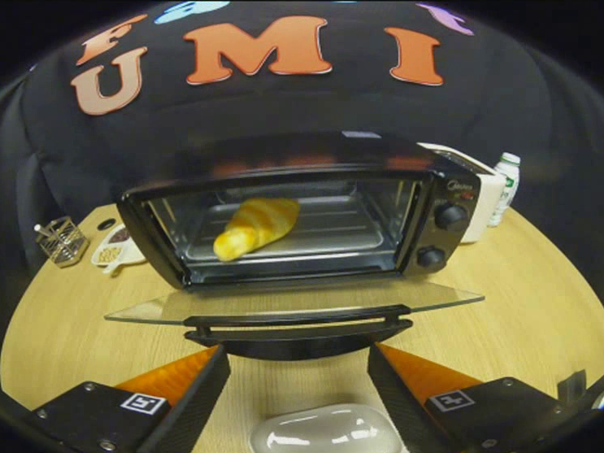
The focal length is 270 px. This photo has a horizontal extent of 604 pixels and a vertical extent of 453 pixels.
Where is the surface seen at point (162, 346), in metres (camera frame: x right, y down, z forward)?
(-0.174, 0.162, 0.263)

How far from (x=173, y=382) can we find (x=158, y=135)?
0.74 m

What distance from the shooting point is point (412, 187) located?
269 millimetres

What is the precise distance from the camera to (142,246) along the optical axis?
10.58 inches

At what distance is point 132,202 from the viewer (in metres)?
0.23

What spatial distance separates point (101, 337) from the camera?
0.867ft

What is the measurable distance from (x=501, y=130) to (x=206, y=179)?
0.87 metres

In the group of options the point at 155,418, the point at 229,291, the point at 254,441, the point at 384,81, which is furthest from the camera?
the point at 384,81

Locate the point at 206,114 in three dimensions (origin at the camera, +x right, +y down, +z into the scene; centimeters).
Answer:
(-23.9, -34.1, 60.3)

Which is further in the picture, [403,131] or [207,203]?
[403,131]

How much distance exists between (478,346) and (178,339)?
1.233 ft

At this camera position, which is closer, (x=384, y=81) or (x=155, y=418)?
(x=155, y=418)

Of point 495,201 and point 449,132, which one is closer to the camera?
point 495,201

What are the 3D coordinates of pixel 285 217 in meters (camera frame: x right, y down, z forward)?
(-0.021, -0.014, 0.350)

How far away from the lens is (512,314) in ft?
0.92

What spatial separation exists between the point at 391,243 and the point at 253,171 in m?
0.20

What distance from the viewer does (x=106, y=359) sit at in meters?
0.23

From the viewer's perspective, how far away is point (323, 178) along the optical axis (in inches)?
9.50

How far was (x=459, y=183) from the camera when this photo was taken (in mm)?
246

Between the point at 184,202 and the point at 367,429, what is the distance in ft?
1.21

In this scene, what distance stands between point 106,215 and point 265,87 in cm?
57.9

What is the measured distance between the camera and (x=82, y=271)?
39.9 cm

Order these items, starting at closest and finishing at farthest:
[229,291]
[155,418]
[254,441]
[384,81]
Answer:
1. [155,418]
2. [254,441]
3. [229,291]
4. [384,81]
